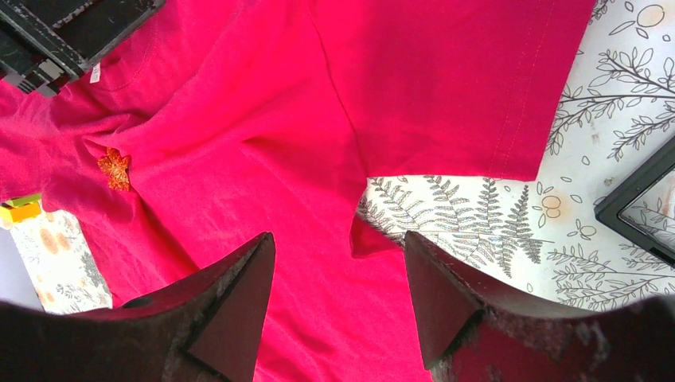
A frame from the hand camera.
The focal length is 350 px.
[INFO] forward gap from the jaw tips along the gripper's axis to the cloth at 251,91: 13 centimetres.
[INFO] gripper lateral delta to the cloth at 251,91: Left: 6 centimetres.
